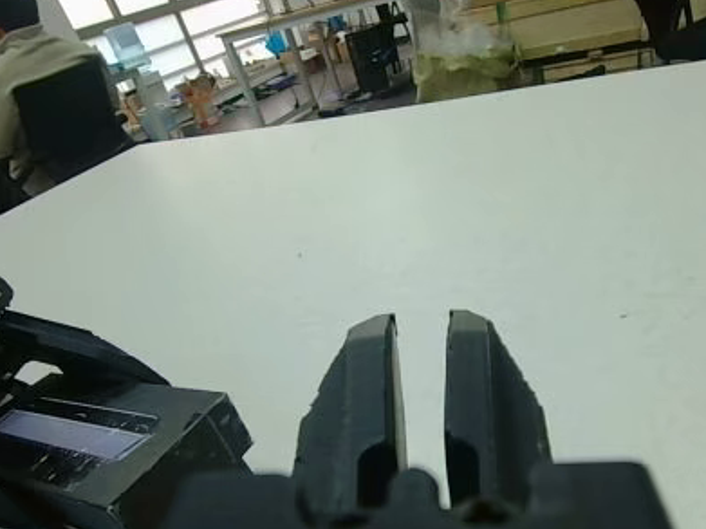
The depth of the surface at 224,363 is 293 millimeters.
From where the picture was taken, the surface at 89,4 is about 4295 millimeters away.
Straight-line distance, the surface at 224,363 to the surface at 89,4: 4725 millimeters.
